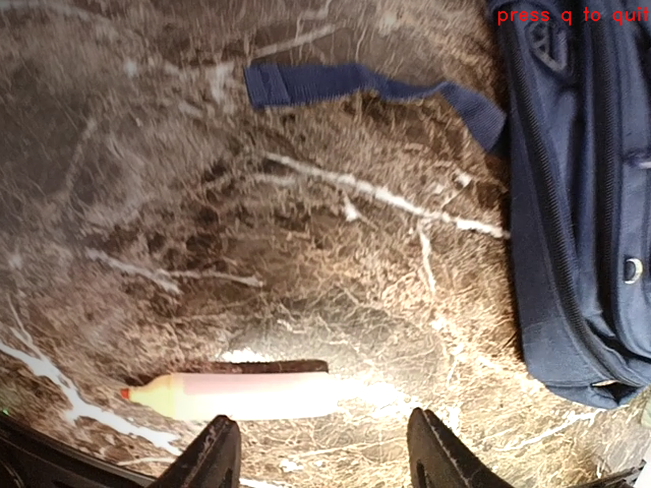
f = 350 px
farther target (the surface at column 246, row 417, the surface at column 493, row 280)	the surface at column 493, row 280
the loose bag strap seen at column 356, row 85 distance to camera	138 millimetres
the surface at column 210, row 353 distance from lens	152 millimetres
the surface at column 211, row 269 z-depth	149 millimetres
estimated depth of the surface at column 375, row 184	166 millimetres
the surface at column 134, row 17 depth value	126 millimetres
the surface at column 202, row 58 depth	138 millimetres
